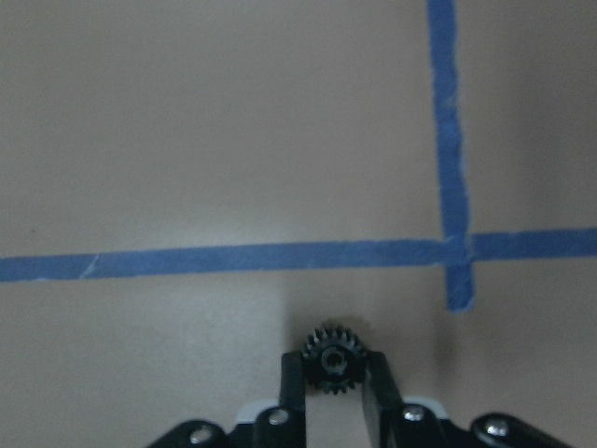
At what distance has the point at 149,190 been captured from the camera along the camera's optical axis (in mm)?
173

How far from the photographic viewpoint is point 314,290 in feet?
0.544

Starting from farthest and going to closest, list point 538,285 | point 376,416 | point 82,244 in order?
point 82,244 > point 538,285 > point 376,416

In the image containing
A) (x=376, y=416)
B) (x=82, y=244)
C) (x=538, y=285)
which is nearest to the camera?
(x=376, y=416)

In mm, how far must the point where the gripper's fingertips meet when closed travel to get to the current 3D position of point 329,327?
20

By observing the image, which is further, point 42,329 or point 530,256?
point 42,329

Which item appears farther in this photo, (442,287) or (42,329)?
(42,329)

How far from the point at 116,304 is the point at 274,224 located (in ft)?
0.241

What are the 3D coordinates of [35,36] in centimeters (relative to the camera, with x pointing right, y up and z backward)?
(-11.0, 7.9, -18.0)

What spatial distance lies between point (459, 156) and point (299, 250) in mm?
68

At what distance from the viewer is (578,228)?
0.503 ft

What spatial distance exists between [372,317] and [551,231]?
2.80 inches

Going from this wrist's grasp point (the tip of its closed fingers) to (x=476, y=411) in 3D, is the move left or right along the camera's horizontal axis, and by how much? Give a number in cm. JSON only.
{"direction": "right", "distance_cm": 5.3}

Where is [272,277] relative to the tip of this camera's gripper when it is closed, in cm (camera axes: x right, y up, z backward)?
(-2.2, 3.8, -0.7)

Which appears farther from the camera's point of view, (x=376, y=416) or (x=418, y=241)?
(x=418, y=241)

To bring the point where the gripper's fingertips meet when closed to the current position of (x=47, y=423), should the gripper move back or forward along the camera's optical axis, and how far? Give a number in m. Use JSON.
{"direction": "forward", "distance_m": 0.022}

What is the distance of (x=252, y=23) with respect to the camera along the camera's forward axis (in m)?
0.166

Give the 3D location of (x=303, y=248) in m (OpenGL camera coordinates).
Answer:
(0.002, -0.009, -0.166)

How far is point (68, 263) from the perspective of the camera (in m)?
0.179

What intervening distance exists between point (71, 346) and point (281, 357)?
91 mm

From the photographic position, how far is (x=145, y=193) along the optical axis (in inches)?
6.84

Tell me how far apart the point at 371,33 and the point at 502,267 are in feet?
0.323

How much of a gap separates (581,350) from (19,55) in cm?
25.0

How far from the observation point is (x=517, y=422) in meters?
0.106

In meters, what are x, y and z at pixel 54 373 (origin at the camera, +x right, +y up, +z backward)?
(-0.103, -0.062, -0.181)

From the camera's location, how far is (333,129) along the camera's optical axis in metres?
0.163

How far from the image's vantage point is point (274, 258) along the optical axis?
0.167 metres
